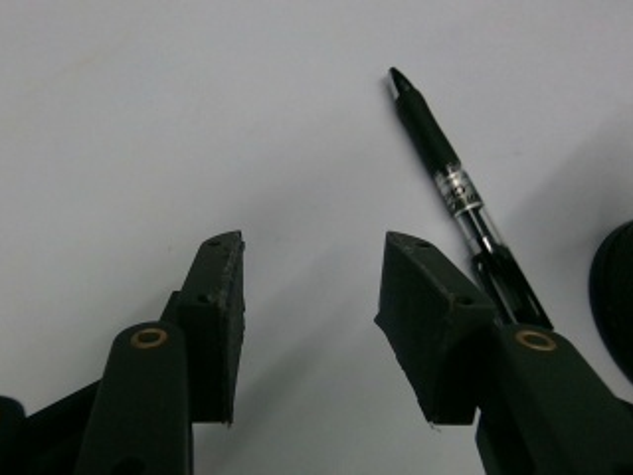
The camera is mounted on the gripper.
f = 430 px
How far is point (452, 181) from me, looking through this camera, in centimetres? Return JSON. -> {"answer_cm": 17.0}
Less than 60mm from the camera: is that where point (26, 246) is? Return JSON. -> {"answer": false}
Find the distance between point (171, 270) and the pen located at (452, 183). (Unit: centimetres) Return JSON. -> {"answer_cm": 11.1}
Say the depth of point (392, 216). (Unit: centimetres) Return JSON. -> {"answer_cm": 17.2}
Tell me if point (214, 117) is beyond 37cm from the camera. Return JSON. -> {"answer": false}
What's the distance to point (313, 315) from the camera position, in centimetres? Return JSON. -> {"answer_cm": 15.1}
